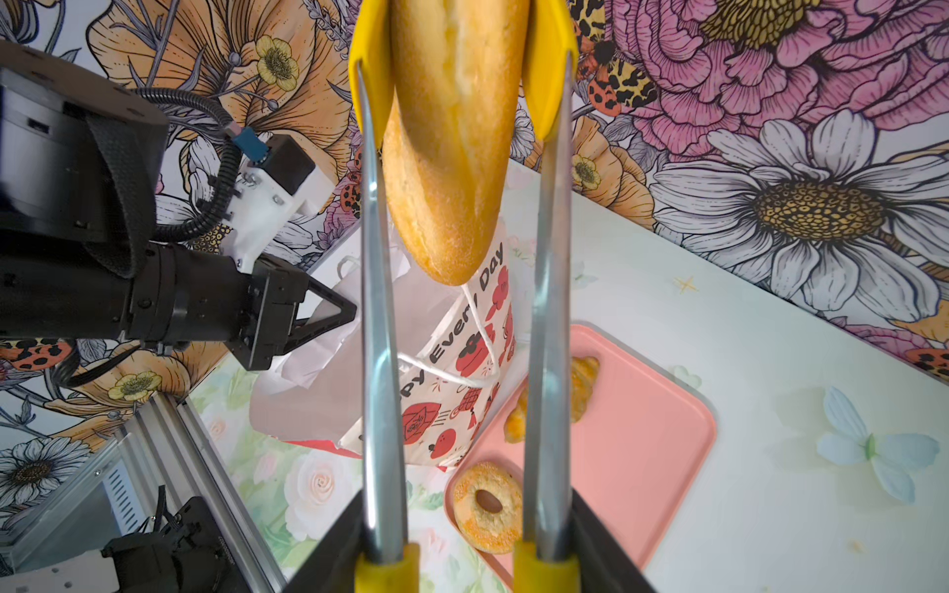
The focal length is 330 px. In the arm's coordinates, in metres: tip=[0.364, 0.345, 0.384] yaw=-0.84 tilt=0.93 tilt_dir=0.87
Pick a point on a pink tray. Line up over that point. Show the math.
Pink tray: pixel (644, 433)
Where the gripper would land: (521, 488)
Gap right in the picture: about 0.155 m
Gap up in the picture: about 0.058 m
Picture right, in the arm's axes = (cos(yaw), sin(yaw)) = (cos(-0.84), sin(-0.84)) = (0.667, -0.745)
Picture up, in the arm's axes = (-sin(yaw), cos(yaw)) = (0.745, 0.667)
Move = gap right * picture right + gap up * picture up = 0.155 * (0.667, -0.745) + 0.058 * (0.745, 0.667) = (0.147, -0.077) m
Target = tip + move = (0.364, 0.345) + (0.147, -0.077) = (0.511, 0.268) m
Distance to move = sqrt(0.147^2 + (-0.077)^2) = 0.166 m
Lined up before moving (within 0.02 m)? 0.166 >= 0.02, so no
